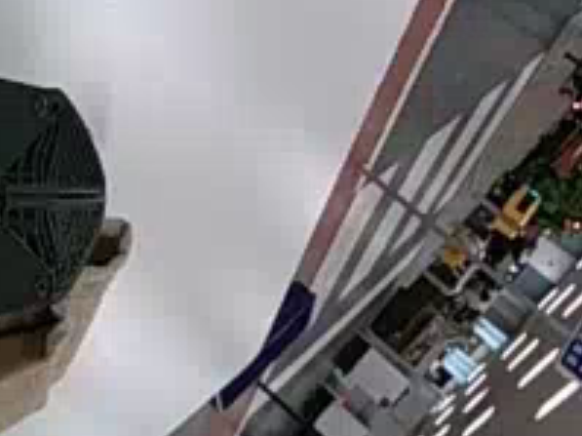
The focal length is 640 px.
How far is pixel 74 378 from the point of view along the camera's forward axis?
55.1 centimetres

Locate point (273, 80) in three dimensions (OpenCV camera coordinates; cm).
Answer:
(-1.3, -10.2, 46.8)

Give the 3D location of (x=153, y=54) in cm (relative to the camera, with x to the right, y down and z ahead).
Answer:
(-7.5, -9.0, 34.6)

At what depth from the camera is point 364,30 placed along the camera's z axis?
53.1cm

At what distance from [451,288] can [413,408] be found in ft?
5.895

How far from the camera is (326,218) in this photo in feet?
13.042

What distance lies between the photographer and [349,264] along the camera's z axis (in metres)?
5.317

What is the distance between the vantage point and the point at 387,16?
0.548 m

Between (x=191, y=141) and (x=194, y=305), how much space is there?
26.9cm

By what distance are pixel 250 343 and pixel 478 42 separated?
137.17 inches

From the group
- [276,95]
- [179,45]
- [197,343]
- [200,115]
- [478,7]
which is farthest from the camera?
[478,7]

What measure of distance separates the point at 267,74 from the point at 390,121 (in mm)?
3180

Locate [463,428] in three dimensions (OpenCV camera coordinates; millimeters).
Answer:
(2531, 3080, 9259)

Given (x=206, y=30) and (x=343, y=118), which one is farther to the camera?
(x=343, y=118)

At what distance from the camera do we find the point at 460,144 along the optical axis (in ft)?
18.339

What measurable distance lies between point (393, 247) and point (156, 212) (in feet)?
19.714

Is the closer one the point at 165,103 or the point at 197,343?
the point at 165,103

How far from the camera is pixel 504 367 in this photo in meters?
9.350

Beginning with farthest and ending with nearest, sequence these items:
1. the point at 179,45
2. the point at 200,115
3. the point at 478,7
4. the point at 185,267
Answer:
the point at 478,7, the point at 185,267, the point at 200,115, the point at 179,45

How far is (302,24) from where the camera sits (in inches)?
17.56

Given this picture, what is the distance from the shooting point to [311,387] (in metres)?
8.142

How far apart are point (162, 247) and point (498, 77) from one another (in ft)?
16.409
